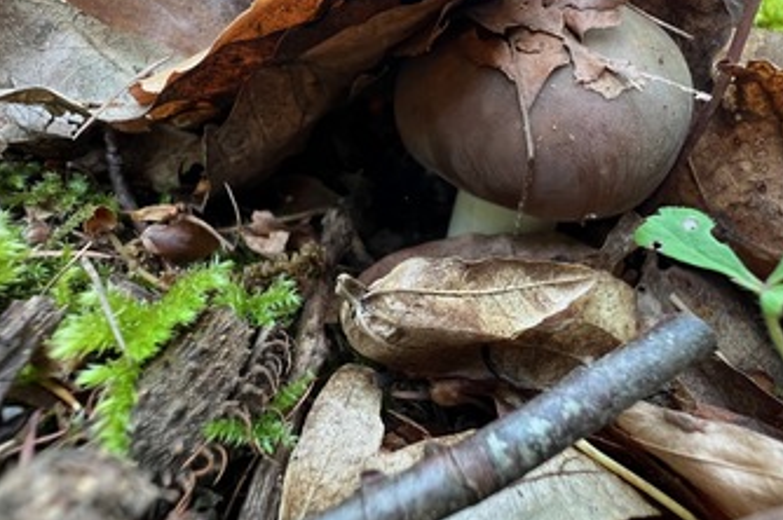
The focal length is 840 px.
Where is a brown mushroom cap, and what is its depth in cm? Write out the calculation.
Location: (561, 125)
Endpoints: (397, 125), (688, 122)
Size in pixels = sqrt((688 - 397)^2 + (125 - 122)^2) = 291 px
Real size: about 4.7 cm
Depth = focal length * real size / size in pixels = 840 * 4.7 / 291 = 13.6 cm
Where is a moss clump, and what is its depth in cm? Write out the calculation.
Location: (151, 336)
Endpoints: (78, 375), (289, 279)
Size in pixels = sqrt((289 - 78)^2 + (375 - 279)^2) = 232 px
Real size: about 3.0 cm
Depth = focal length * real size / size in pixels = 840 * 3.0 / 232 = 10.9 cm
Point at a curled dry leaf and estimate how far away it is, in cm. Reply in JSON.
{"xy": [331, 38], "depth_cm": 13.8}
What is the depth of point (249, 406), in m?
0.111
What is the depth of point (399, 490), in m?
0.083
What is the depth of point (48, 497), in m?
0.066
